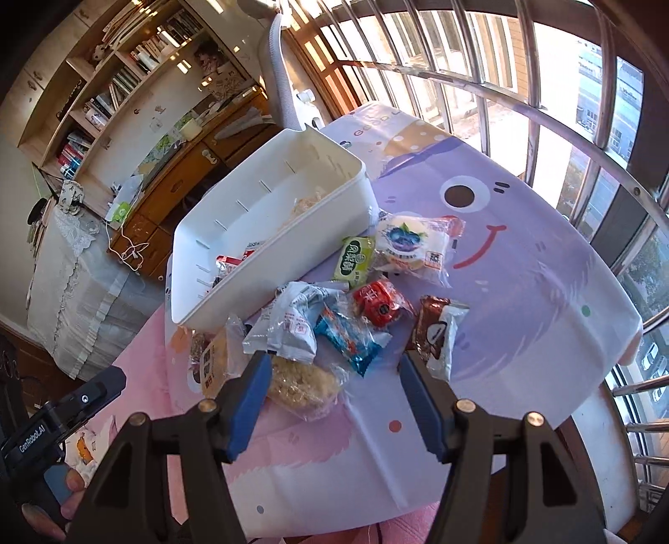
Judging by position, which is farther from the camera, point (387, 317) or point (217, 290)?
point (217, 290)

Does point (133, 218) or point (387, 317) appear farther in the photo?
point (133, 218)

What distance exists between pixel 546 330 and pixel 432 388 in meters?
0.190

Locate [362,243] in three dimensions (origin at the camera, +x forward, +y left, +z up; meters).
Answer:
(0.289, -0.031, 0.051)

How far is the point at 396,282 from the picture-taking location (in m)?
0.273

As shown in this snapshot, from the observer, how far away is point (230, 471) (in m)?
0.259

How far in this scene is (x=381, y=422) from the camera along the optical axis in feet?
0.717

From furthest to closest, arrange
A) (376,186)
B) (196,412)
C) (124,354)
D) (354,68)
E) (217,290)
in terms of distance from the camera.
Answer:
(124,354), (354,68), (376,186), (217,290), (196,412)

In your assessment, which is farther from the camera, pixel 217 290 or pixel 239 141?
pixel 239 141

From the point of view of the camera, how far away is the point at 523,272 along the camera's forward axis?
21.1cm

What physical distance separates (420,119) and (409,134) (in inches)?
2.19

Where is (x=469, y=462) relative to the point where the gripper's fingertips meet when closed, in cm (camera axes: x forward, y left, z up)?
(-8.0, -3.4, -1.0)

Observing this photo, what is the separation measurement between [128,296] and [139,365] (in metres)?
0.773

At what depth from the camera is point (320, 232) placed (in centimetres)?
28.0

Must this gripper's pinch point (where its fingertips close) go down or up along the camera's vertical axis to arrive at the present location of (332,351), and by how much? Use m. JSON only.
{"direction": "down", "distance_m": 0.031}

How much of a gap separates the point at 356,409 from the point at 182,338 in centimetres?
35.5

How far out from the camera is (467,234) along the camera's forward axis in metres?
0.257

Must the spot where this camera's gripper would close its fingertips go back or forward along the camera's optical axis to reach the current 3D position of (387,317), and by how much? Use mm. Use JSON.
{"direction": "forward", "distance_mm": 97}

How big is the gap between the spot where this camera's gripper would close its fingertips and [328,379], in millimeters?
126

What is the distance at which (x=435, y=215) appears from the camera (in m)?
0.286

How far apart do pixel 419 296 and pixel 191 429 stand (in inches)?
9.32

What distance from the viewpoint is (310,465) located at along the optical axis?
0.741 feet

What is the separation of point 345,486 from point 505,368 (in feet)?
0.632

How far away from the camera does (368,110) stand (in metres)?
0.461

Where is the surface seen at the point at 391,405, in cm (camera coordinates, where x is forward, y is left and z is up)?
(22.2, -5.3, -11.2)

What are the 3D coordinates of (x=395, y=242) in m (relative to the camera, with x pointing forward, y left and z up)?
(0.246, -0.059, 0.045)

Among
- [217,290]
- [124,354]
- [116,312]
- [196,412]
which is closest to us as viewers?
[196,412]
